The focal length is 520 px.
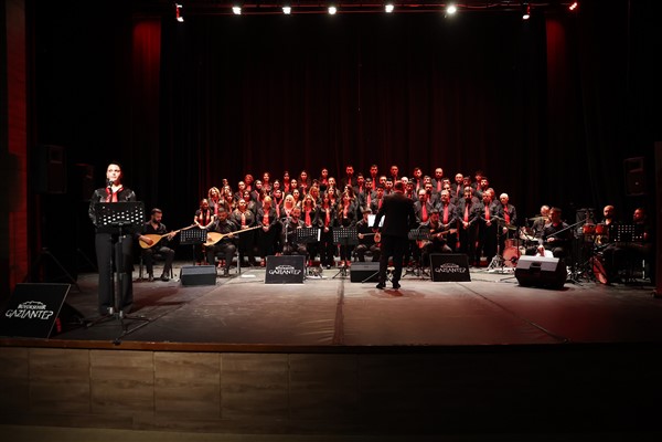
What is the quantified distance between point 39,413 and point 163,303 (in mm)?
2803

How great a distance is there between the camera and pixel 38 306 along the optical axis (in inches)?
207

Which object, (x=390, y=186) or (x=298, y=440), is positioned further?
(x=390, y=186)

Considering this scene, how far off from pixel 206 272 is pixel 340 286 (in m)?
2.46

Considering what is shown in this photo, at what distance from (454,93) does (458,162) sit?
7.03ft

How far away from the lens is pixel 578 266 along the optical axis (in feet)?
32.8

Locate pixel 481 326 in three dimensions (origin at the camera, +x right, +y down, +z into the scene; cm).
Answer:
(166, 116, 568)

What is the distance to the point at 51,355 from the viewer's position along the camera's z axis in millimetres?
4840

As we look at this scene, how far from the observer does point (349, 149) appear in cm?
1598

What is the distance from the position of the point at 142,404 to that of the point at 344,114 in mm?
12611

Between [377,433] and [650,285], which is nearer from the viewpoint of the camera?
[377,433]

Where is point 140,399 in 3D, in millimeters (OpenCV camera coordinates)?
(-1711, 1602, 4648)

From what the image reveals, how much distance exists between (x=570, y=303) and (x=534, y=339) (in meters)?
2.63

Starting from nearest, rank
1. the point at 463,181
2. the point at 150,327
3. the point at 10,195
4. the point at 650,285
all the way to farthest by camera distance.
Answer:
the point at 150,327 < the point at 10,195 < the point at 650,285 < the point at 463,181

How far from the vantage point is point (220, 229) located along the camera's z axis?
1133cm

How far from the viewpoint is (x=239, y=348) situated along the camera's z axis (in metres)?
4.69

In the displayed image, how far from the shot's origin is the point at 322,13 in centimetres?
1545

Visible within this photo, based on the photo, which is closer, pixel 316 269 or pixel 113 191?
pixel 113 191

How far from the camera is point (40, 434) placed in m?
4.56

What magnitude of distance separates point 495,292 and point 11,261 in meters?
7.35

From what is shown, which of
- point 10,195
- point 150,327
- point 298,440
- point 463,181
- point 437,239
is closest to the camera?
point 298,440

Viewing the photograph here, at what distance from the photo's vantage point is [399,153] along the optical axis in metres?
16.0

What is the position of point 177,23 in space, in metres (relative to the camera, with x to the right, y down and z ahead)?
(-4.48, -5.73, 15.05)
